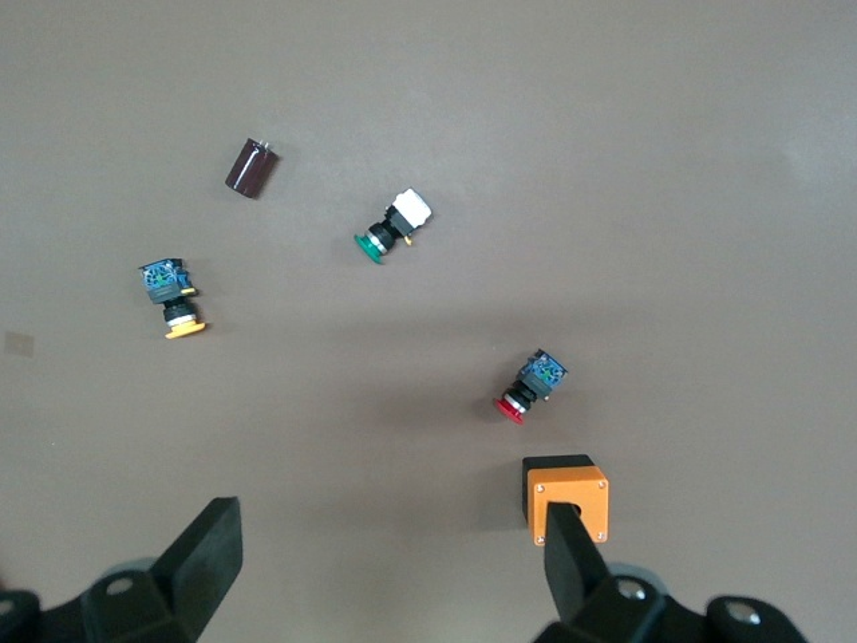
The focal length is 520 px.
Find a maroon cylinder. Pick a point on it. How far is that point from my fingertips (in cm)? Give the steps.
Where the fingertips would meet: at (397, 512), depth ≈ 16.4 cm
Maroon cylinder: at (255, 164), depth ≈ 50.3 cm
Forward = object depth - fingertip depth = 50.3 - 16.4 = 33.9 cm
Right of the fingertips ≈ -16.2 cm
Down from the fingertips ≈ -21.5 cm
Straight-line distance = √(forward² + right² + down²) = √(33.9² + (-16.2)² + (-21.5)²) = 43.3 cm
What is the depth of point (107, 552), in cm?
60.1
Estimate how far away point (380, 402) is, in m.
0.574
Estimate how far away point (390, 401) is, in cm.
57.4
